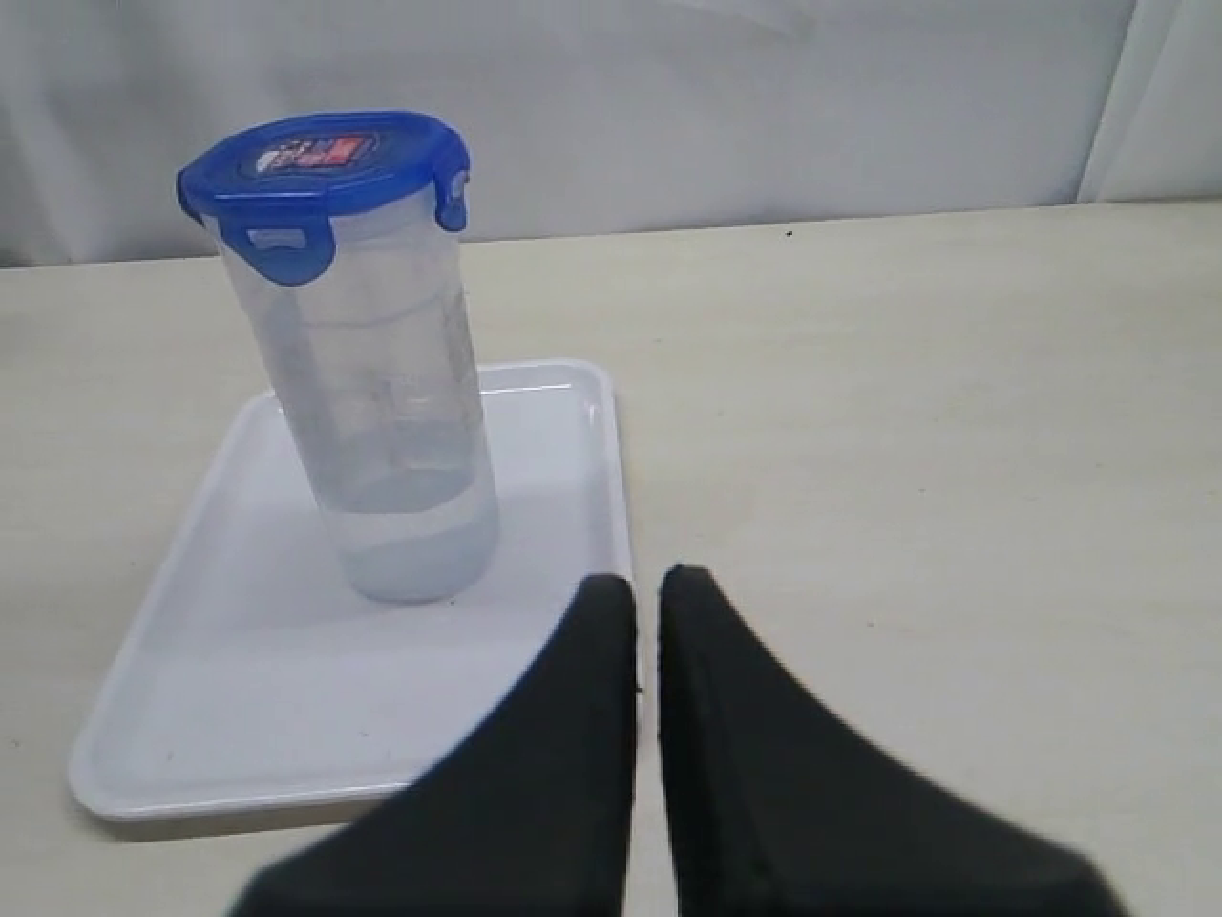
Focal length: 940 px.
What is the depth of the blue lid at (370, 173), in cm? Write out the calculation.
True size ~ 7.9 cm
Edges: (219, 225), (461, 143)
Apparent size = sqrt((461 - 219)**2 + (225 - 143)**2) = 256 px
Distance from the camera = focal length * true size / apparent size = 940 * 7.9 / 256 = 29.0 cm
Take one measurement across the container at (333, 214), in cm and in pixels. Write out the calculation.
True size ~ 18.4 cm
Edges: (297, 119), (490, 552)
Apparent size = sqrt((490 - 297)**2 + (552 - 119)**2) = 474 px
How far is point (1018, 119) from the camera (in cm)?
64.0
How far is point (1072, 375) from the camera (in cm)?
49.2
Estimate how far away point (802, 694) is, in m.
0.09
